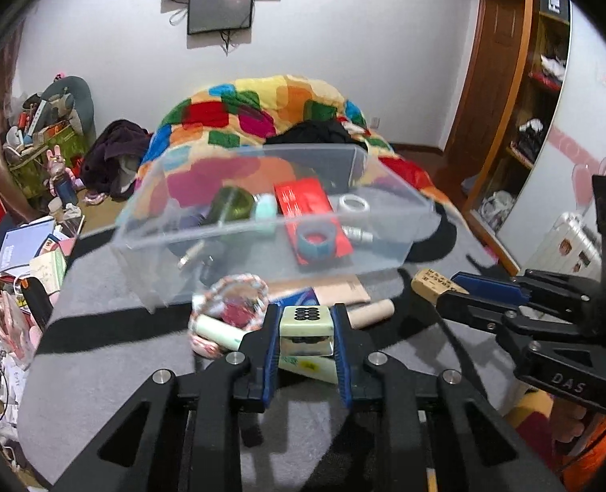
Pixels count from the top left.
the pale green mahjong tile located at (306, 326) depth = 10.5 centimetres.
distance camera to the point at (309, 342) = 11.3 centimetres.
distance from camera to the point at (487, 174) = 110.6 centimetres.
